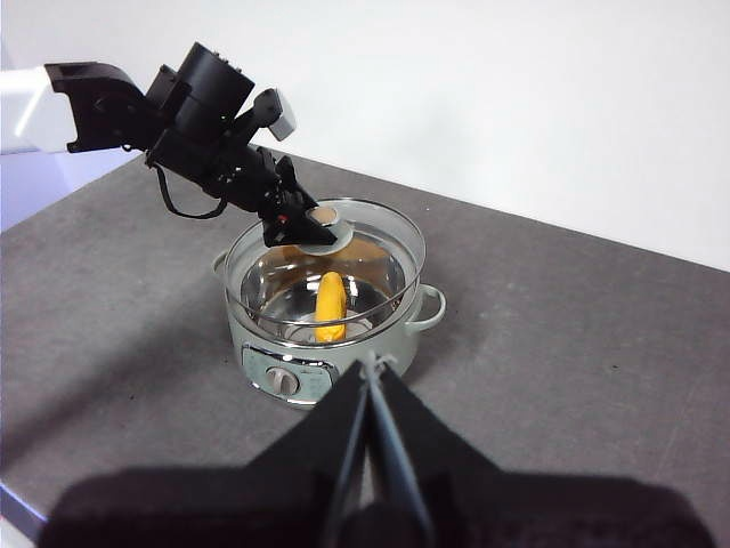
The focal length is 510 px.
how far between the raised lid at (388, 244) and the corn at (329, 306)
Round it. 11 centimetres
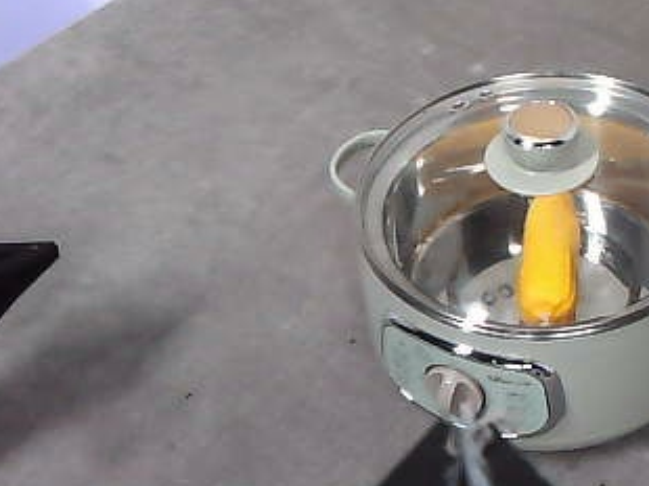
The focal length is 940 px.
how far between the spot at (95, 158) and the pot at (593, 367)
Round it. 54 centimetres
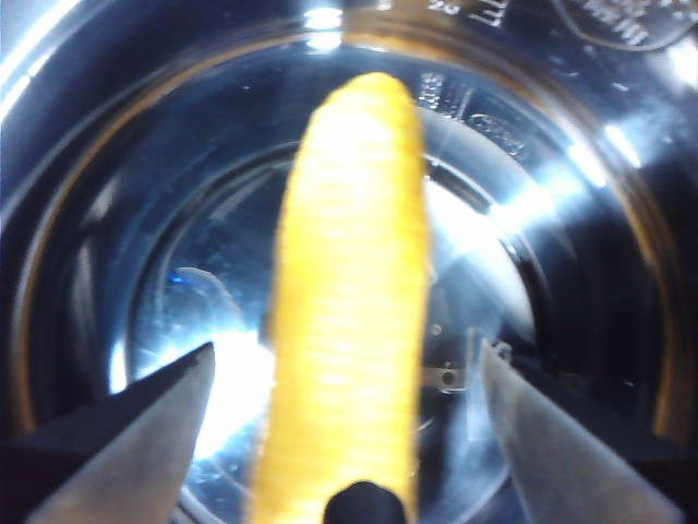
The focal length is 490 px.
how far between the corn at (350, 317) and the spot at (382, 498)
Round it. 3 centimetres
